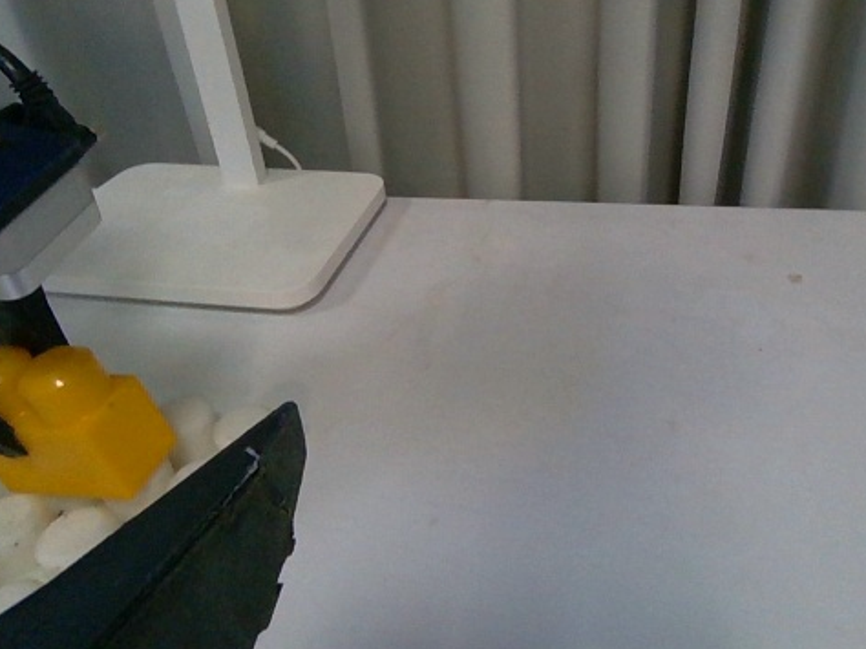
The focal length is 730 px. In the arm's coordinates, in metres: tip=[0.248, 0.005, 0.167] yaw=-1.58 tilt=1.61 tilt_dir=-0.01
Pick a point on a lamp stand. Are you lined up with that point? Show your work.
Lamp stand: pixel (216, 233)
Spot straight below the gripper: below the image
Gap right in the image ≈ -0.215 m
Gap up in the image ≈ 0.340 m
Image right, in the arm's axes = (cos(yaw), sin(yaw)) = (cos(-1.58), sin(-1.58)) = (-0.009, -1.000)
Image up, in the arm's axes = (-sin(yaw), cos(yaw)) = (1.000, -0.009)
Move = gap right × image right + gap up × image up = -0.215 × (-0.009, -1.000) + 0.340 × (1.000, -0.009) = (0.342, 0.212) m
New position = tip + move = (0.248, 0.005) + (0.342, 0.212) = (0.590, 0.217) m
Distance to move = √(0.342² + 0.212²) = 0.402 m
Lined up (within 0.02 m)? 0.402 ≥ 0.02, so no
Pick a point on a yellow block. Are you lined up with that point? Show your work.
Yellow block: pixel (61, 423)
Spot straight below the gripper: below the image
Gap right in the image ≈ -0.171 m
Gap up in the image ≈ 0.111 m
Image right, in the arm's axes = (cos(yaw), sin(yaw)) = (cos(-1.58), sin(-1.58)) = (-0.009, -1.000)
Image up, in the arm's axes = (-sin(yaw), cos(yaw)) = (1.000, -0.009)
Move = gap right × image right + gap up × image up = -0.171 × (-0.009, -1.000) + 0.111 × (1.000, -0.009) = (0.113, 0.170) m
New position = tip + move = (0.248, 0.005) + (0.113, 0.170) = (0.361, 0.175) m
Distance to move = √(0.113² + 0.170²) = 0.204 m
Lined up (within 0.02 m)? 0.204 ≥ 0.02, so no
